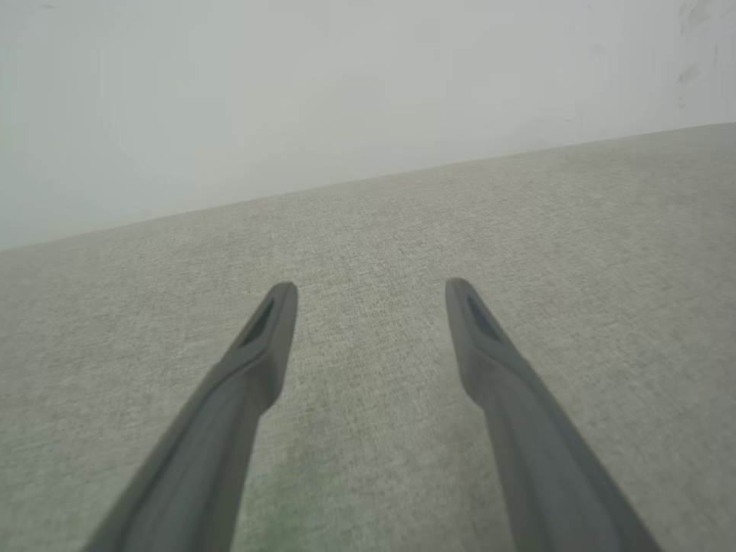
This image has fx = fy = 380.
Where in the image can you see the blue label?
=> Can't see any blue label.
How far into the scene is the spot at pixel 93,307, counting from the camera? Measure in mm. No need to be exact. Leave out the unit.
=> 203
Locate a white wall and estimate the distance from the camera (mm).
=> 284,100, 441 millimeters
